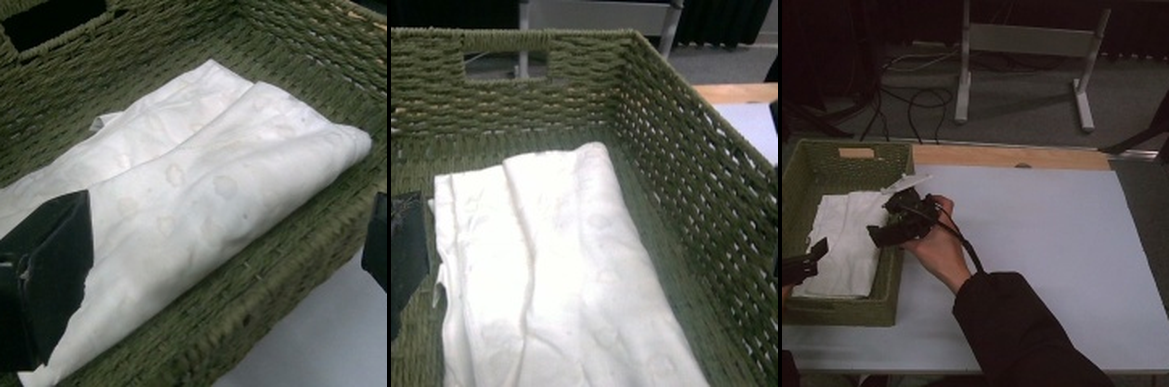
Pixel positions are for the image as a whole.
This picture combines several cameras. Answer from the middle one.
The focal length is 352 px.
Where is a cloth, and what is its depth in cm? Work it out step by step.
Position in the image: (565, 273)
Opposite edges: (436, 280), (650, 264)
Span in pixels = sqrt((650 - 436)^2 + (280 - 264)^2) = 215 px
Physical span ≈ 15.1 cm
Depth = focal length * physical span / span in pixels = 352 * 15.1 / 215 = 24.7 cm
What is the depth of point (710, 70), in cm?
216.1
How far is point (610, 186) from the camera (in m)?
0.31
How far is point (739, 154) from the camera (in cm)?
23.1
